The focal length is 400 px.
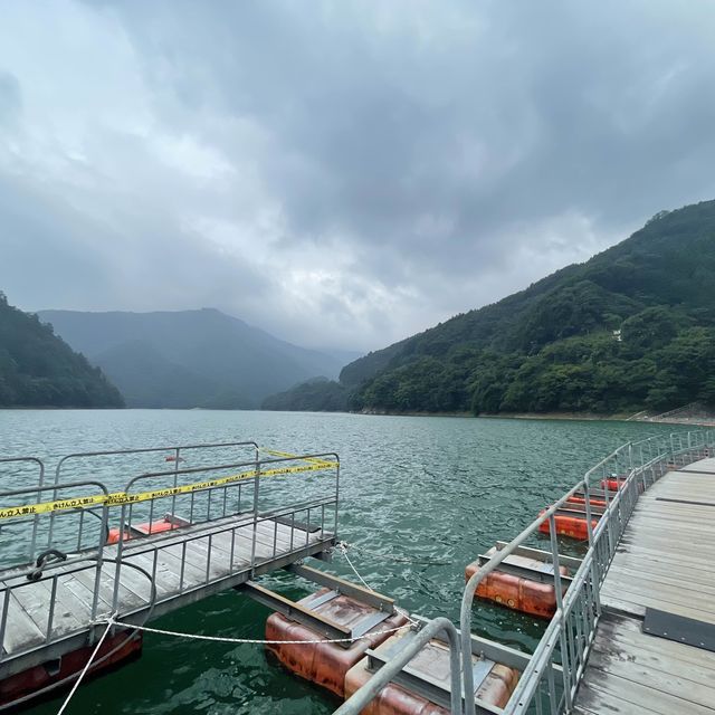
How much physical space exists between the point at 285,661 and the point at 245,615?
2.40m

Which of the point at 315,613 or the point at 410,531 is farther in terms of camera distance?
the point at 410,531

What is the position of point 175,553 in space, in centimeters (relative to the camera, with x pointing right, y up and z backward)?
(-352, -380, -777)

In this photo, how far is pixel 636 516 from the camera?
10.1m

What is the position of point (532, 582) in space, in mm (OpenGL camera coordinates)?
(3738, -4813, -8578)

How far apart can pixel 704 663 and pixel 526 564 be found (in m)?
4.92

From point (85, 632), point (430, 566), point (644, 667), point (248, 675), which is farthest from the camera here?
point (430, 566)

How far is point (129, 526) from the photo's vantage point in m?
9.09

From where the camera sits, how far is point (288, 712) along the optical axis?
5.63 metres

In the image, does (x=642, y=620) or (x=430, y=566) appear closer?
(x=642, y=620)

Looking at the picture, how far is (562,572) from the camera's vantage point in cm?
879

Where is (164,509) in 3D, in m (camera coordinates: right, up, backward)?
(-7.81, -6.18, -16.27)

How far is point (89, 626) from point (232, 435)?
54.0 metres

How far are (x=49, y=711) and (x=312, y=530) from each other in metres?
5.08

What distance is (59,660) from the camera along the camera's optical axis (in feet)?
17.9

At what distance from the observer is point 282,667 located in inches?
253

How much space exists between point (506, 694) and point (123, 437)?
171 feet

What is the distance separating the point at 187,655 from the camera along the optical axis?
276 inches

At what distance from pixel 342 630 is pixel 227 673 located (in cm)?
219

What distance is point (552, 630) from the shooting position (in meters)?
3.82

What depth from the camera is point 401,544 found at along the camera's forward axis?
12719 mm

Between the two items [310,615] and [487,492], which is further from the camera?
[487,492]

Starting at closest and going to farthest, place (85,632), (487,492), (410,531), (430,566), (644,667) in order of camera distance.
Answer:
(644,667) < (85,632) < (430,566) < (410,531) < (487,492)
